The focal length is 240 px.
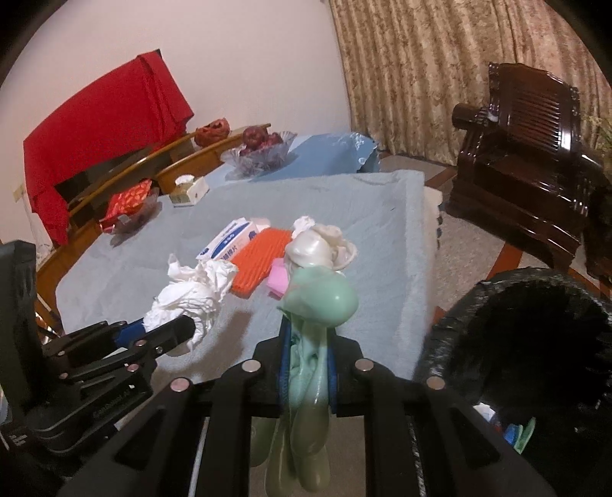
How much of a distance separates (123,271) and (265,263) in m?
0.424

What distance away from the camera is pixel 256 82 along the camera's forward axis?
1.552 metres

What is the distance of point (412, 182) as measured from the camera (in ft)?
1.251

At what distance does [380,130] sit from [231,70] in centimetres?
155.3

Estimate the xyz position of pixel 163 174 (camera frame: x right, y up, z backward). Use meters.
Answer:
(-0.835, 0.505, -1.133)

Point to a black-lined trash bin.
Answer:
(536, 337)

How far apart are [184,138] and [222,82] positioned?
72.8cm

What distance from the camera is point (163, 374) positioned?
0.228 metres

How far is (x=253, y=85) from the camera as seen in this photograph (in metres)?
1.550

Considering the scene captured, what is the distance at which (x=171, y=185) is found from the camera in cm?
119.3

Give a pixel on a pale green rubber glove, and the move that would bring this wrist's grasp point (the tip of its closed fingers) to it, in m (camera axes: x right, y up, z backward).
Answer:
(314, 367), offset (0.002, -0.008, 0.038)

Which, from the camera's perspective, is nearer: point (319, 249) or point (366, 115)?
point (319, 249)

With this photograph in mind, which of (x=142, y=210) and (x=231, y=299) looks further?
(x=142, y=210)

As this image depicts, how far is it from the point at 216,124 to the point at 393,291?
1573 mm

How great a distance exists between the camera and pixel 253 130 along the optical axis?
65.3cm

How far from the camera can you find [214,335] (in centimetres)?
26.5

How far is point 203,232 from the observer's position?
1.586 feet

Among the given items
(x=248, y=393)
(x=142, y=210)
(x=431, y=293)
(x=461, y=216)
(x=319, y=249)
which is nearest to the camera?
(x=248, y=393)

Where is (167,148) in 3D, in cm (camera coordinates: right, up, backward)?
(-79.7, 64.2, -107.1)
